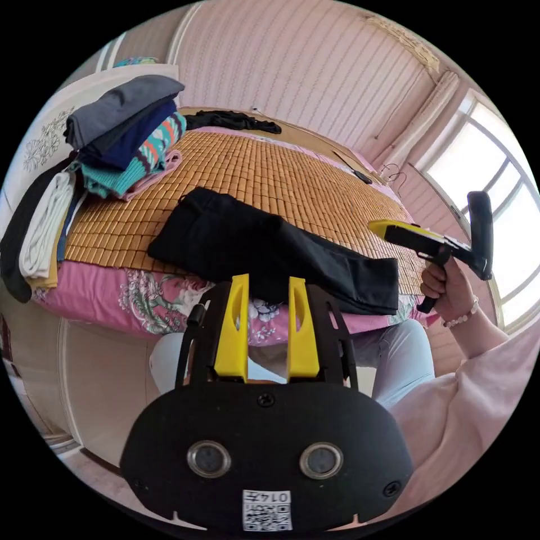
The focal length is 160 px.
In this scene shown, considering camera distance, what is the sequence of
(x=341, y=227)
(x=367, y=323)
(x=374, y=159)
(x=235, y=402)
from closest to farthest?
(x=235, y=402), (x=367, y=323), (x=341, y=227), (x=374, y=159)

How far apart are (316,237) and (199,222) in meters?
0.331

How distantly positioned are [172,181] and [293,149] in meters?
0.873

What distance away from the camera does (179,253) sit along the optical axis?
10.90 inches

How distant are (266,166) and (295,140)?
794 mm

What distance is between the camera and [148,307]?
0.266 m

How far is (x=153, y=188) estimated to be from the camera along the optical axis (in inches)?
15.52

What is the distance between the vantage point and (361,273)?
44.3cm

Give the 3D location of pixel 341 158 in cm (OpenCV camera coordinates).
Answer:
(67.4, -111.9, 118.4)

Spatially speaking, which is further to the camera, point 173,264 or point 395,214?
point 395,214

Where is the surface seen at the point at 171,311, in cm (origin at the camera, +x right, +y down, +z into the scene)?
(-20.7, 7.7, 28.4)

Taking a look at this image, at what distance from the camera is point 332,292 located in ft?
1.227

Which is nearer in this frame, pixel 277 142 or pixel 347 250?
pixel 347 250

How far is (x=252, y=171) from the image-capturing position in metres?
0.583

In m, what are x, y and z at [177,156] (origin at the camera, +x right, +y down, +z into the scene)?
(-0.365, -0.459, 0.440)

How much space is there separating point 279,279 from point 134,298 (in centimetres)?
32.0

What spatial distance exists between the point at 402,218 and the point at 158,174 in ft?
5.356

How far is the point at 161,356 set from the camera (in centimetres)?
23.0

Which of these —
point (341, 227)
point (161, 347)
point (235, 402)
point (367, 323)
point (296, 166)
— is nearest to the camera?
point (235, 402)

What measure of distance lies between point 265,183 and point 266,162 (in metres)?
0.215

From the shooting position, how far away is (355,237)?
588 mm

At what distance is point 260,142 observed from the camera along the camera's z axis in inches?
31.49

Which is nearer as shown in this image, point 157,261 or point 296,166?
point 157,261
